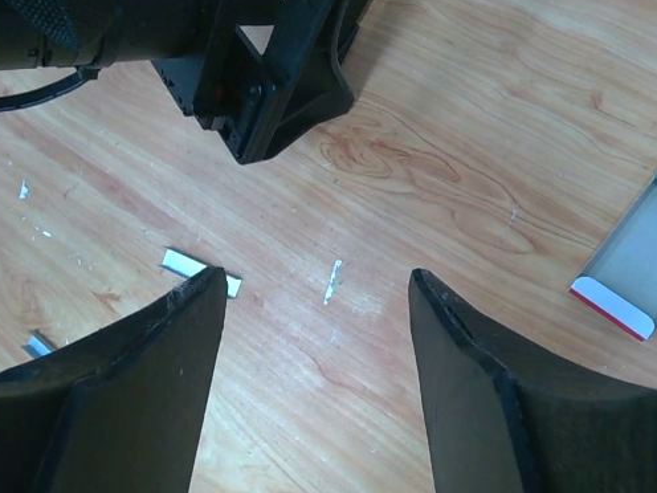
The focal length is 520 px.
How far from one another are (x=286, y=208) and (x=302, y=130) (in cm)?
5.6

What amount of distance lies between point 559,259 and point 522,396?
0.208 meters

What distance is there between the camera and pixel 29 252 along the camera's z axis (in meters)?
0.375

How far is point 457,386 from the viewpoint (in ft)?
0.314

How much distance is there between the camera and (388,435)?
274mm

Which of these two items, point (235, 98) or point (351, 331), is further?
point (351, 331)

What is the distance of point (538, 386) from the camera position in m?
0.069

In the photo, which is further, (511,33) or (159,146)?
(159,146)

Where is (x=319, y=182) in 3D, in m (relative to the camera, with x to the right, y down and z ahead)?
(-0.005, -0.038, 0.299)

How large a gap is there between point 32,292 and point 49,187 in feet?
0.248

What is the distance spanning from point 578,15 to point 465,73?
63 millimetres

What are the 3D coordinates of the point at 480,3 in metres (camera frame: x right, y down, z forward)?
(0.084, -0.134, 0.273)

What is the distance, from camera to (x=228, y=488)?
305 mm

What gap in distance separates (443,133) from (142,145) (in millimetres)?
201

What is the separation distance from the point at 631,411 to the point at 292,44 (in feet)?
0.597

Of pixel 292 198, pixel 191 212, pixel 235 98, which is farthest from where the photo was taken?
pixel 191 212

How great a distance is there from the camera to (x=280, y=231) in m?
0.306

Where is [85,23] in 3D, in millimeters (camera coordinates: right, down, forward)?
(-80, -73, 165)

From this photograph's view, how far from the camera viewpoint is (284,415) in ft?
0.971

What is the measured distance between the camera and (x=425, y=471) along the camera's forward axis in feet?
0.875

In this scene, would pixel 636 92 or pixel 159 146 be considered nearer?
pixel 636 92

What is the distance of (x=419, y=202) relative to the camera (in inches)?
10.93

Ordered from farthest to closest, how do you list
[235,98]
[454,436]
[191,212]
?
1. [191,212]
2. [235,98]
3. [454,436]
